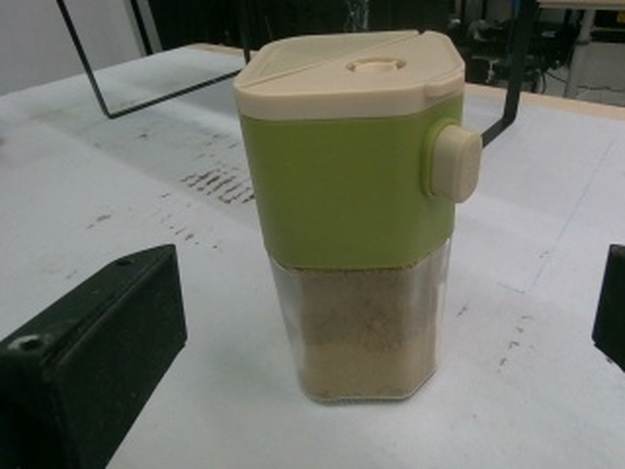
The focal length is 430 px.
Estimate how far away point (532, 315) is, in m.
0.200
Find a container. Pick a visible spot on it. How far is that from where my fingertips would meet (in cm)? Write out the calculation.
Where the fingertips would meet: at (382, 258), depth ≈ 11.2 cm
Container: at (366, 153), depth ≈ 10.4 cm
Forward = object depth - fingertip depth = 10.4 - 11.2 = -0.8 cm
Right of the fingertips ≈ -0.5 cm
Down from the fingertips ≈ -2.6 cm
Distance = sqrt(forward^2 + right^2 + down^2) = sqrt((-0.8)^2 + (-0.5)^2 + (-2.6)^2) = 2.8 cm
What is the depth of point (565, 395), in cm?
16.7
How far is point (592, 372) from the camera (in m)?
0.174
